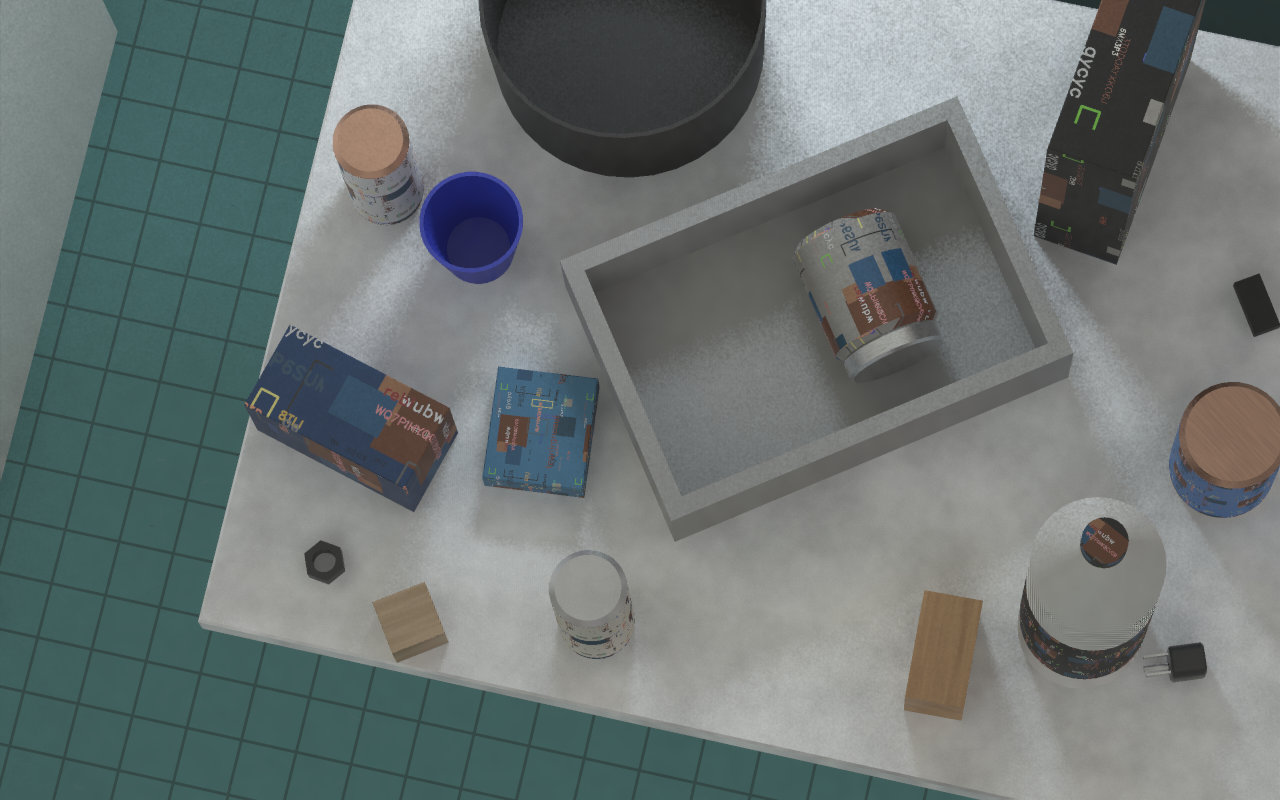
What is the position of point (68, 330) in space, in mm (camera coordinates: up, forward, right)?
(59, 4187, -485)

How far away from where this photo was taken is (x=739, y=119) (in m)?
3.515

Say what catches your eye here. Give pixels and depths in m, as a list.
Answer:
- box (541, 432): 3.446 m

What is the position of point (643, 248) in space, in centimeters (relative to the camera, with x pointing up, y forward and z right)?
(10.5, 343.1, 0.2)

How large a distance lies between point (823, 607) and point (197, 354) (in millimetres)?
912

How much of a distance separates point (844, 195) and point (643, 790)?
0.760 m

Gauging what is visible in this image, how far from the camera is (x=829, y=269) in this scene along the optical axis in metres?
3.416

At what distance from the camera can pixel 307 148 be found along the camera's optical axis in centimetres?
421.5

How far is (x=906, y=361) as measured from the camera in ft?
11.303

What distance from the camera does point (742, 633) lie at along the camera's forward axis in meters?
3.438

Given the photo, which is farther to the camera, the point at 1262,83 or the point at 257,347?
the point at 257,347

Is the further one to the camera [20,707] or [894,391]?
[20,707]

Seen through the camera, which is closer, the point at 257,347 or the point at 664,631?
the point at 664,631

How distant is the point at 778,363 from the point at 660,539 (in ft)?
0.493

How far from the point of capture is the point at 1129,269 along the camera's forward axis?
348.5 cm

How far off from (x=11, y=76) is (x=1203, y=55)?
0.966m

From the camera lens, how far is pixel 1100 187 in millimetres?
3310

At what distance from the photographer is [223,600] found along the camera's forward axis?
3.457m
